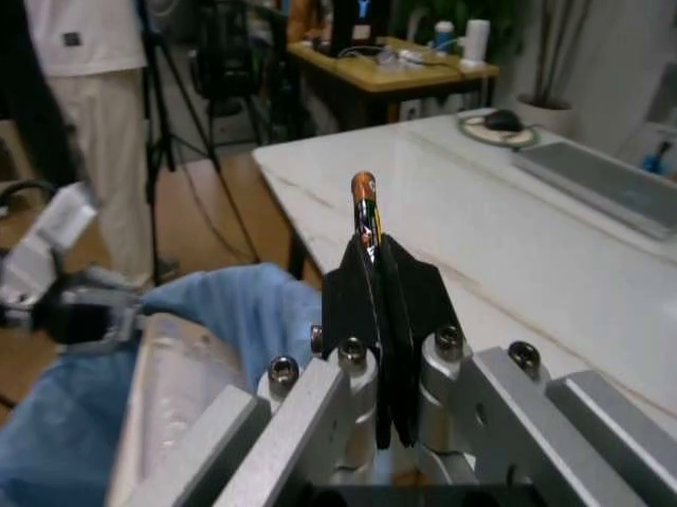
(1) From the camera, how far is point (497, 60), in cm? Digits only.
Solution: 270.8
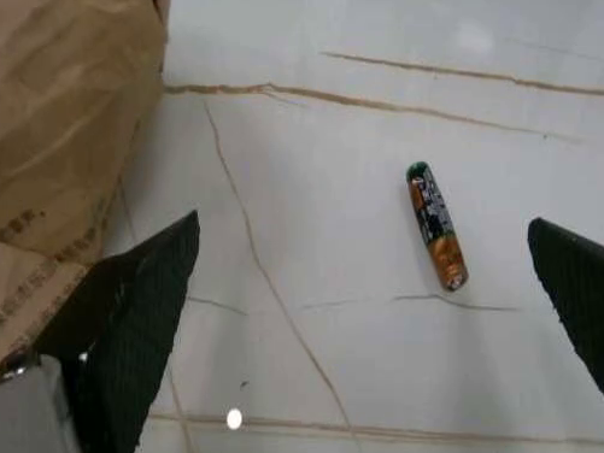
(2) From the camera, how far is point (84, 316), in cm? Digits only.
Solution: 7.6
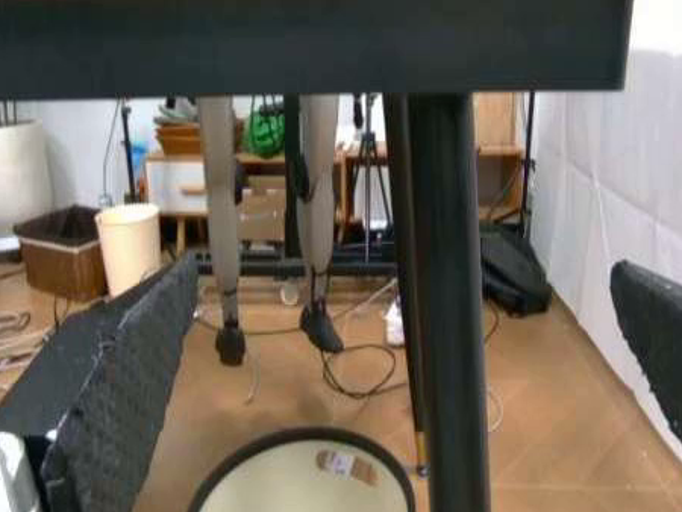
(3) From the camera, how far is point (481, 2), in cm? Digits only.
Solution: 23.0
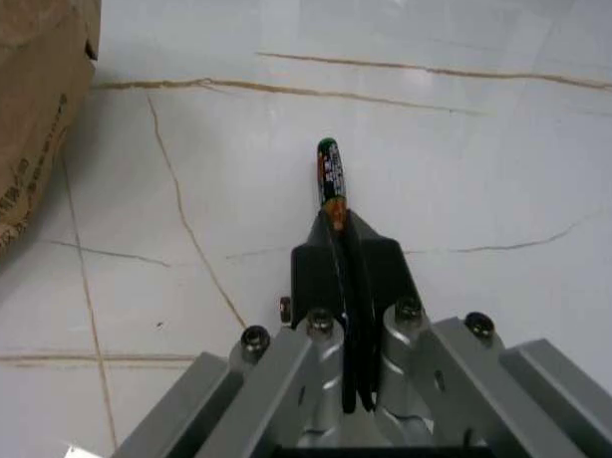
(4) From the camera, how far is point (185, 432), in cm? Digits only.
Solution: 6.3
